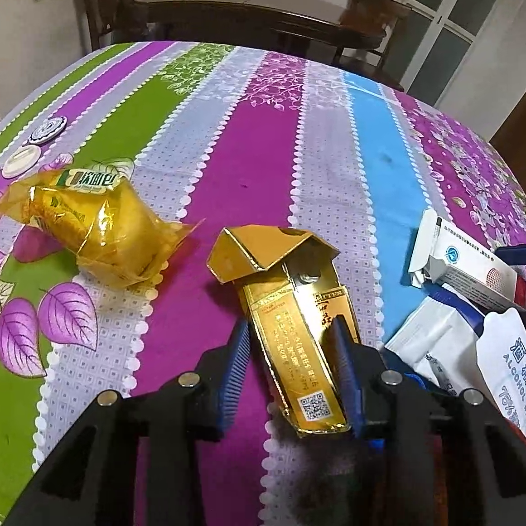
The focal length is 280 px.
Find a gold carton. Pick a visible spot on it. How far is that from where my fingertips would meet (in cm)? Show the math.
Where the fingertips would meet: pixel (290, 333), depth ≈ 13.1 cm
Gold carton: pixel (282, 272), depth ≈ 11.7 cm
Forward = object depth - fingertip depth = 11.7 - 13.1 = -1.4 cm
Right of the fingertips ≈ -0.4 cm
Down from the fingertips ≈ -3.0 cm
Total distance = √(forward² + right² + down²) = √((-1.4)² + (-0.4)² + (-3.0)²) = 3.3 cm
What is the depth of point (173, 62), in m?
0.267
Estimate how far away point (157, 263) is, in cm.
12.8
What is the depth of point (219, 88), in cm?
24.3
